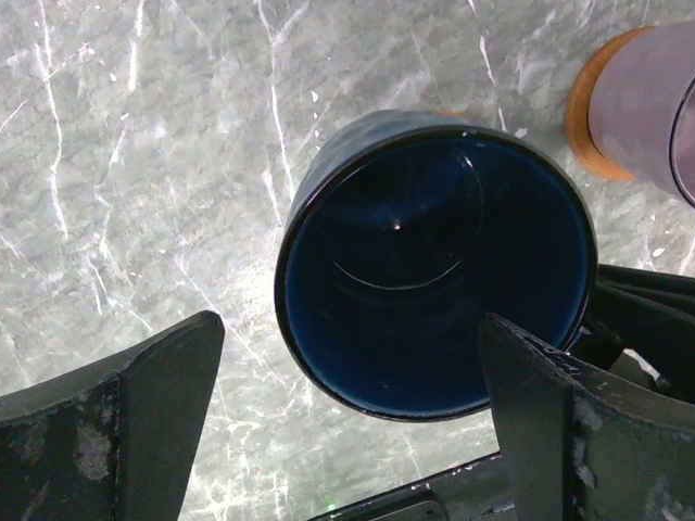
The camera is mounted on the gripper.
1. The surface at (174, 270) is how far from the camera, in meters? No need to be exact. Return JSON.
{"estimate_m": 0.31}
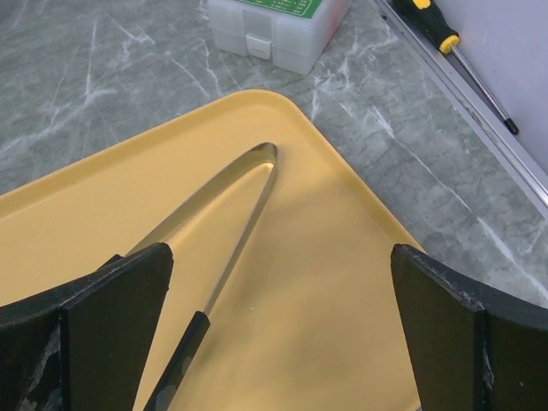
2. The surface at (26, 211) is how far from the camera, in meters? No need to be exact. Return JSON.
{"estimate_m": 0.25}
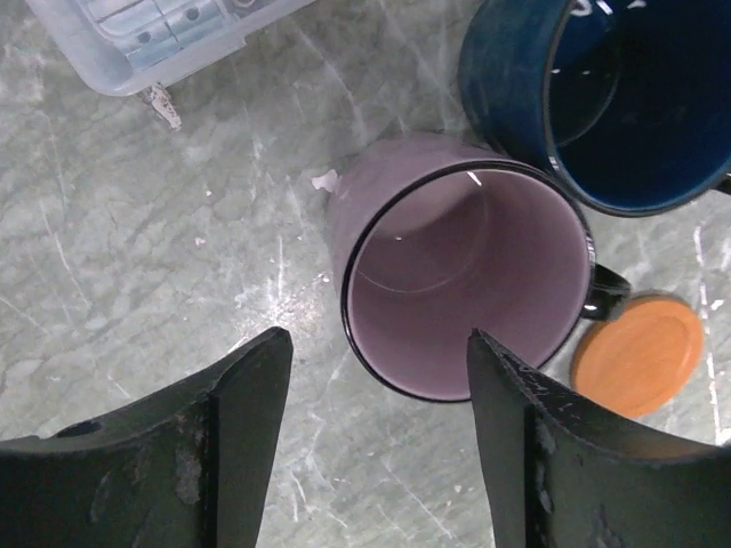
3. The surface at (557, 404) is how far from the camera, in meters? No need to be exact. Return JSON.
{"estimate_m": 0.08}
